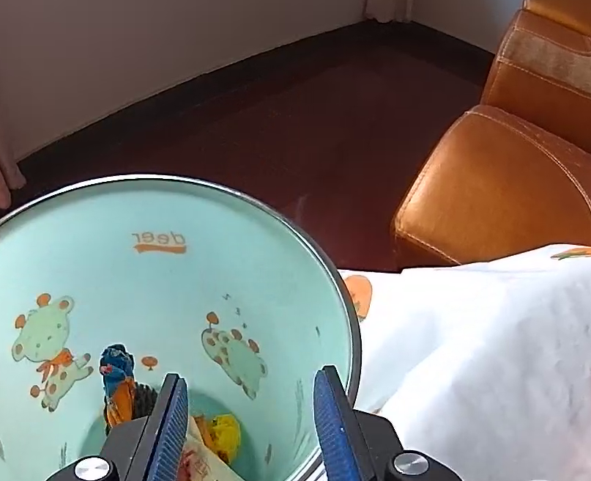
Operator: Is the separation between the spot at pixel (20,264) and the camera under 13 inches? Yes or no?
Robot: Yes.
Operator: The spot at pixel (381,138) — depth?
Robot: 63.4 inches.
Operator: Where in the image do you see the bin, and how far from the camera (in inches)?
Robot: (136,259), 11.9 inches
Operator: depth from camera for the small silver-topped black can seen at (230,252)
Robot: The camera can't see the small silver-topped black can from here.
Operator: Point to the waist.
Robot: I'd need a view that shows the waist, and this one doesn't.
